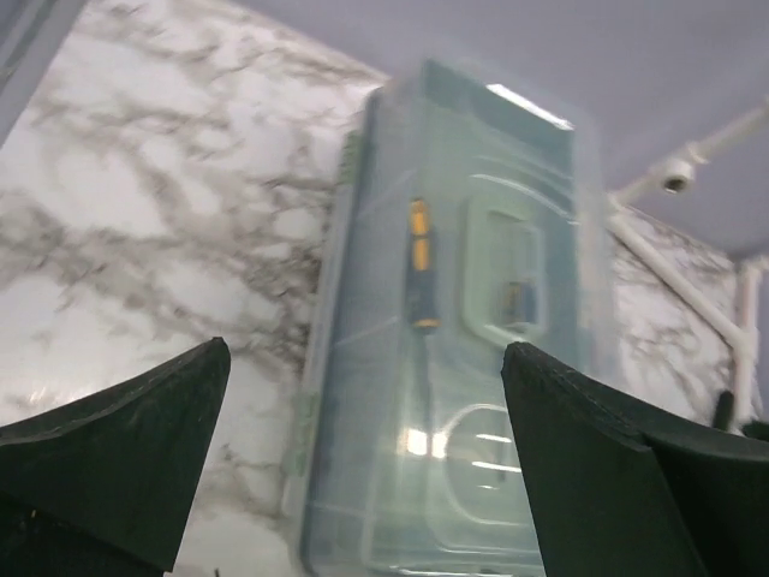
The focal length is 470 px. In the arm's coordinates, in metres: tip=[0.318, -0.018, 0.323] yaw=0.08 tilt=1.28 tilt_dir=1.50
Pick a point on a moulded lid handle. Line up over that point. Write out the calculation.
Moulded lid handle: pixel (505, 290)
Where the gripper would land: (216, 430)
Error right in the image ≈ 0.146 m
Error up in the image ≈ 0.082 m
Image right, in the arm's axes = (cos(yaw), sin(yaw)) = (cos(0.08), sin(0.08)) = (0.997, 0.080)
Image up, in the arm's axes = (-sin(yaw), cos(yaw)) = (-0.080, 0.997)
Move = error right × image right + error up × image up = 0.146 × (0.997, 0.080) + 0.082 × (-0.080, 0.997) = (0.139, 0.093) m
New position = tip + move = (0.318, -0.018) + (0.139, 0.093) = (0.457, 0.075) m
Distance to move = √(0.139² + 0.093²) = 0.167 m
Already lined up (within 0.02 m)? 0.167 ≥ 0.02, so no
